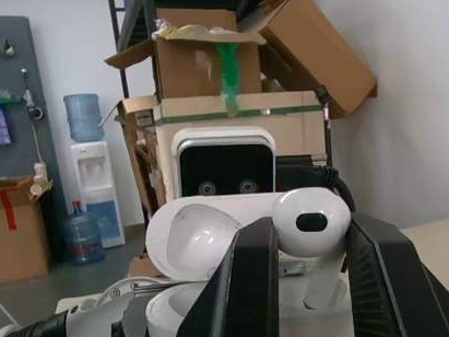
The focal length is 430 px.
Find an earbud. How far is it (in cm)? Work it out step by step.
Position in the image: (309, 216)
Edge pixels: (273, 223), (349, 223)
Apparent size = 349 - 273 = 76 px
Actual size ~ 1.7 cm
Depth = focal length * actual size / apparent size = 430 * 1.7 / 76 = 9.6 cm
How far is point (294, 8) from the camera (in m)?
1.022
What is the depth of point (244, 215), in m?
0.155
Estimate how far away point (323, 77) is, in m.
1.072
